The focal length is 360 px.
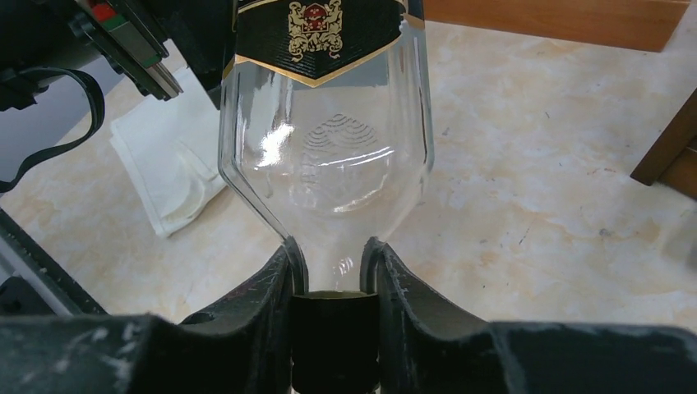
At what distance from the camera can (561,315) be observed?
242mm

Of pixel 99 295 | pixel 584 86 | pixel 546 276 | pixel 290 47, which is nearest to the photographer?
pixel 290 47

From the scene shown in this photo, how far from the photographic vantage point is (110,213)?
40.8 cm

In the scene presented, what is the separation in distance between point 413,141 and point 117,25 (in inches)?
4.14

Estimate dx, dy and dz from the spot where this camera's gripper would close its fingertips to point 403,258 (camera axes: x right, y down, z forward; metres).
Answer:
(0.049, 0.028, 0.142)

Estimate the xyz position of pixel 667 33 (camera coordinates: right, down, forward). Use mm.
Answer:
(281, -147, 310)

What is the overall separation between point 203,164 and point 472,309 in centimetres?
29.7

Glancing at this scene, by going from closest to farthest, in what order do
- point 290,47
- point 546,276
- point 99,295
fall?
point 290,47 → point 546,276 → point 99,295

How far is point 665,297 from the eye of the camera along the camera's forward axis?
232 mm

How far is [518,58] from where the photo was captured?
364mm

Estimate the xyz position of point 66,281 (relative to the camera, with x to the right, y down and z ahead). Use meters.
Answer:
(-0.301, 0.088, 0.374)

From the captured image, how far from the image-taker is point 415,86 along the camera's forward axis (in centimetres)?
11.7

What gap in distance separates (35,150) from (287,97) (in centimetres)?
60.3

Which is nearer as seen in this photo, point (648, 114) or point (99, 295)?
point (648, 114)

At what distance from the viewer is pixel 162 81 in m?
0.154

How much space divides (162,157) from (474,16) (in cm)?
39.0

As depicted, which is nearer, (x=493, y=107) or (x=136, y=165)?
(x=493, y=107)

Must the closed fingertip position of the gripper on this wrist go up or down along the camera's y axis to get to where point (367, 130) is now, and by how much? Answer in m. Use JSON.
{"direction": "up", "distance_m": 0.043}

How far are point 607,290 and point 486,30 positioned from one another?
0.297 meters

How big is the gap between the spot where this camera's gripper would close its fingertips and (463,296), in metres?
0.156

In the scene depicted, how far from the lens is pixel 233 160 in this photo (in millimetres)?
116

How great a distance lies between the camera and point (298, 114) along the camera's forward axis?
0.114 meters

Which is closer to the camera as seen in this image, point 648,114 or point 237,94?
point 237,94

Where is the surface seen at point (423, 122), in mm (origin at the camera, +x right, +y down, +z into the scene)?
(25, -26, 121)

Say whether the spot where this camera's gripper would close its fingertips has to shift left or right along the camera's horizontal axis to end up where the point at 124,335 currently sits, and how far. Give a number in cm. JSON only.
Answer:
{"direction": "left", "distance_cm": 1.7}

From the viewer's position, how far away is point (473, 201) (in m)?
0.300

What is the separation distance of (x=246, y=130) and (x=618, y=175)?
0.975 feet
